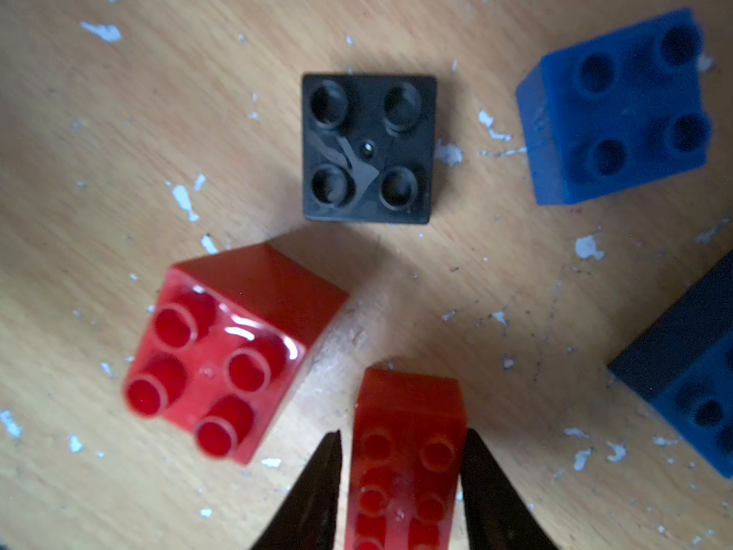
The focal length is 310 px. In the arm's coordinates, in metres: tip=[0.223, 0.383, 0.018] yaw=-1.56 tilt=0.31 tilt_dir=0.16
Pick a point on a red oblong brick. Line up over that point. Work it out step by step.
Red oblong brick: at (406, 414)
Spot straight below the gripper: (394, 448)
Offset right in the picture ≈ 0.004 m
Offset up in the picture ≈ 0.018 m
Picture right, in the arm's axes = (cos(yaw), sin(yaw)) = (cos(-1.56), sin(-1.56)) = (0.011, -1.000)
Picture up, in the arm's axes = (-sin(yaw), cos(yaw)) = (1.000, 0.011)
Move = offset right × picture right + offset up × picture up = 0.004 × (0.011, -1.000) + 0.018 × (1.000, 0.011) = (0.018, -0.004) m
Target = tip + move = (0.223, 0.383) + (0.018, -0.004) = (0.241, 0.379) m
Length of the move = √(0.018² + (-0.004)²) = 0.018 m
Already lined up (within 0.02 m)? 0.018 < 0.02, so yes
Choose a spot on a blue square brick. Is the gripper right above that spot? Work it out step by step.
Blue square brick: at (612, 105)
Spot straight below the gripper: (394, 448)
Offset right in the picture ≈ 0.048 m
Offset up in the picture ≈ 0.088 m
Picture right, in the arm's axes = (cos(yaw), sin(yaw)) = (cos(-1.56), sin(-1.56)) = (0.011, -1.000)
Picture up, in the arm's axes = (-sin(yaw), cos(yaw)) = (1.000, 0.011)
Move = offset right × picture right + offset up × picture up = 0.048 × (0.011, -1.000) + 0.088 × (1.000, 0.011) = (0.089, -0.047) m
Target = tip + move = (0.223, 0.383) + (0.089, -0.047) = (0.312, 0.336) m
Length of the move = √(0.089² + (-0.047)²) = 0.101 m
Lined up (within 0.02 m)? 0.101 ≥ 0.02, so no
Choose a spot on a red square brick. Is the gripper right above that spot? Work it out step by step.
Red square brick: at (227, 361)
Spot straight below the gripper: (394, 448)
Offset right in the picture ≈ -0.030 m
Offset up in the picture ≈ 0.040 m
Picture right, in the arm's axes = (cos(yaw), sin(yaw)) = (cos(-1.56), sin(-1.56)) = (0.011, -1.000)
Picture up, in the arm's axes = (-sin(yaw), cos(yaw)) = (1.000, 0.011)
Move = offset right × picture right + offset up × picture up = -0.030 × (0.011, -1.000) + 0.040 × (1.000, 0.011) = (0.040, 0.030) m
Target = tip + move = (0.223, 0.383) + (0.040, 0.030) = (0.263, 0.413) m
Length of the move = √(0.040² + 0.030²) = 0.050 m
Lined up (within 0.02 m)? 0.050 ≥ 0.02, so no
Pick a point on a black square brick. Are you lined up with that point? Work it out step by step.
Black square brick: at (370, 147)
Spot straight below the gripper: (394, 448)
Offset right in the picture ≈ -0.005 m
Offset up in the picture ≈ 0.081 m
Picture right, in the arm's axes = (cos(yaw), sin(yaw)) = (cos(-1.56), sin(-1.56)) = (0.011, -1.000)
Picture up, in the arm's axes = (-sin(yaw), cos(yaw)) = (1.000, 0.011)
Move = offset right × picture right + offset up × picture up = -0.005 × (0.011, -1.000) + 0.081 × (1.000, 0.011) = (0.081, 0.006) m
Target = tip + move = (0.223, 0.383) + (0.081, 0.006) = (0.304, 0.389) m
Length of the move = √(0.081² + 0.006²) = 0.081 m
Lined up (within 0.02 m)? 0.081 ≥ 0.02, so no
